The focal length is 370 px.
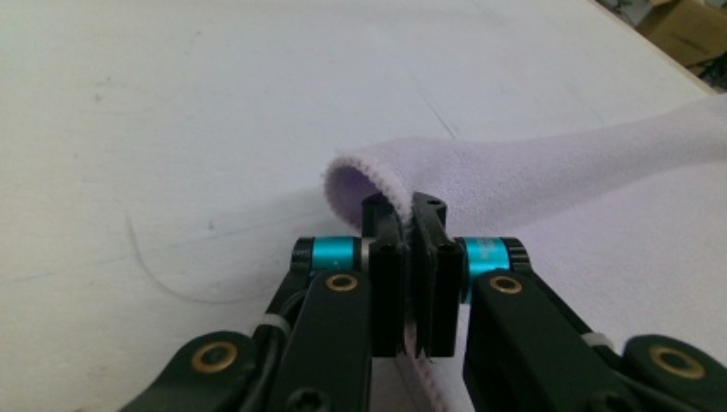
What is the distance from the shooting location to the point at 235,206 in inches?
5.09

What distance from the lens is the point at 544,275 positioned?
0.15 m

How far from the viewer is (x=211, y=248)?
0.12m

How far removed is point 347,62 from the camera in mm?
201

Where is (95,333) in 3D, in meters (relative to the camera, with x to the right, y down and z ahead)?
(-0.069, 0.033, 0.095)

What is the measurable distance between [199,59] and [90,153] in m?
0.07

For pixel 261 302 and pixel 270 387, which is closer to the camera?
pixel 270 387

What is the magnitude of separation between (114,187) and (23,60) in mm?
71

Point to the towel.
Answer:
[549,163]

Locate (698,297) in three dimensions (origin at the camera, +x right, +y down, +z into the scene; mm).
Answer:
(155, 43, 171)

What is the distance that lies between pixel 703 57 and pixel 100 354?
9.594 ft

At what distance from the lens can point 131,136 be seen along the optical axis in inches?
5.27

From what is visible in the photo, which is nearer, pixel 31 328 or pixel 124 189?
pixel 31 328

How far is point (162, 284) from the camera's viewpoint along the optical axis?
0.351 feet

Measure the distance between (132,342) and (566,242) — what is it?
0.553ft

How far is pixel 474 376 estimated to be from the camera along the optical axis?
0.242 feet

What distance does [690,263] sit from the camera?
185mm

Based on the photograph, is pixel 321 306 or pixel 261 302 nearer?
pixel 321 306
